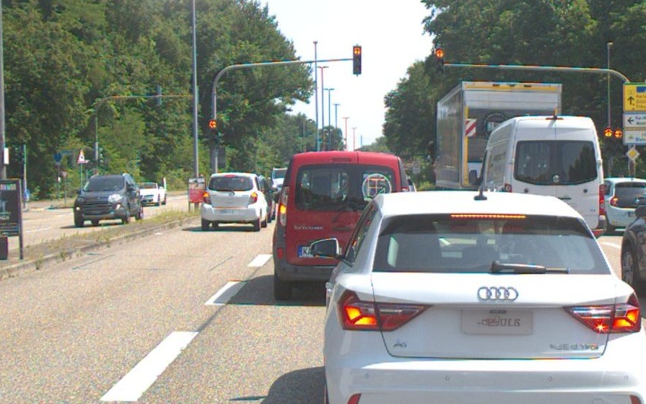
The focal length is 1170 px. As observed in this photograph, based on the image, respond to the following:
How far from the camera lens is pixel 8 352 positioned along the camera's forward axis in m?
10.1

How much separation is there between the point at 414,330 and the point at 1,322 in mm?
7284

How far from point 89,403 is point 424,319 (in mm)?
3061

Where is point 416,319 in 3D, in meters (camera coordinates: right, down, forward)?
(0.46, 0.56, 5.78)

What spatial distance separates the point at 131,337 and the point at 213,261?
32.2ft

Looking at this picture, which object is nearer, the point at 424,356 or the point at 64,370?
the point at 424,356

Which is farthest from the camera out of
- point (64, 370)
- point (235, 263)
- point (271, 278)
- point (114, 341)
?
point (235, 263)

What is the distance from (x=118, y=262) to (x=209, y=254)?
2.59 metres

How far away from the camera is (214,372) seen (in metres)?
9.09

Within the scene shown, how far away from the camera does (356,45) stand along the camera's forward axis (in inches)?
1906

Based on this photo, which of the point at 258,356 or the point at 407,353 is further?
the point at 258,356

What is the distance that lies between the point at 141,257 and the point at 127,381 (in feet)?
41.8

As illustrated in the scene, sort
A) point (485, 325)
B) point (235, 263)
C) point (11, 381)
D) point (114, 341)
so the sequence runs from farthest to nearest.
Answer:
point (235, 263) → point (114, 341) → point (11, 381) → point (485, 325)

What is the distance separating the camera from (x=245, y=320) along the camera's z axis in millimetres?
12280

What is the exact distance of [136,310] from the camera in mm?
13131

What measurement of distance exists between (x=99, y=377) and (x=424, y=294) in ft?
12.8

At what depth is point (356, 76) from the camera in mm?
48882

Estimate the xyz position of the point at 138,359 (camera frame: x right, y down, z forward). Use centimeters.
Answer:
(-151, 124, 974)

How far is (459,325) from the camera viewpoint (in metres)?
5.75

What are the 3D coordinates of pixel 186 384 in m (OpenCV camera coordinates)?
(-1.00, 1.28, 8.62)

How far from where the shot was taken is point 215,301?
1404 cm

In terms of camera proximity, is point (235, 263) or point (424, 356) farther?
point (235, 263)

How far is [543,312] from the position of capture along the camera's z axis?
5705 millimetres
